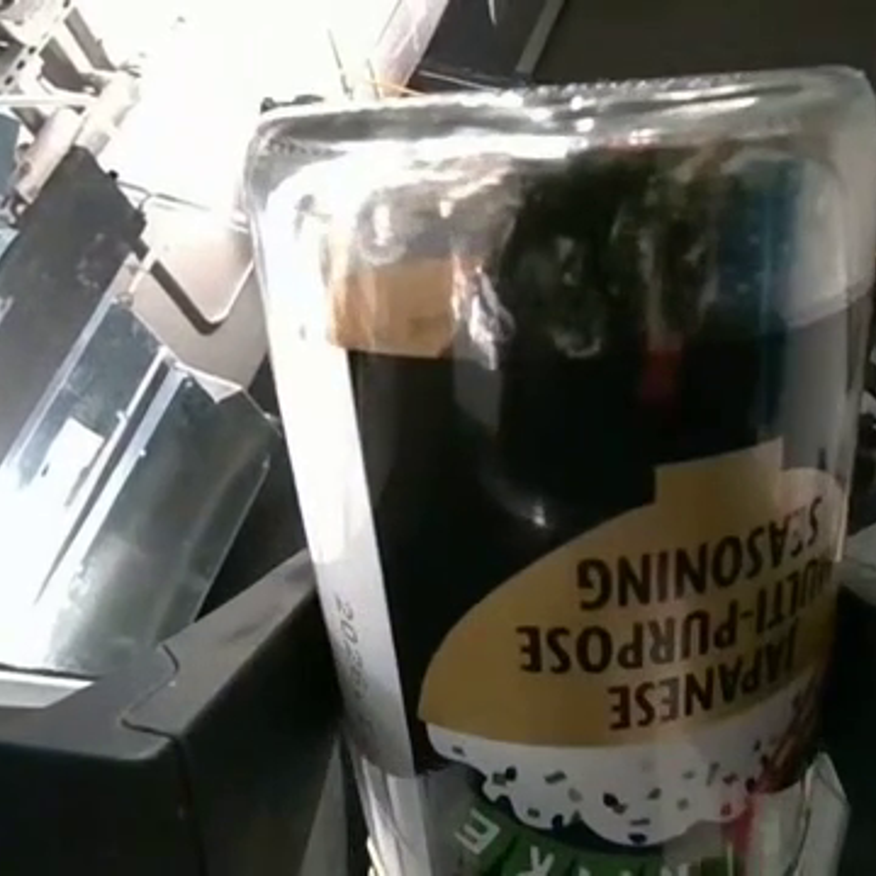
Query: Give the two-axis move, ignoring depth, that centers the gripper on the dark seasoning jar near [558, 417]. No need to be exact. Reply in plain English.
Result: Go 1 centimetre to the left and 3 centimetres up.
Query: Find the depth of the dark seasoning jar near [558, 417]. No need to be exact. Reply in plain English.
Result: 7 centimetres, roughly.
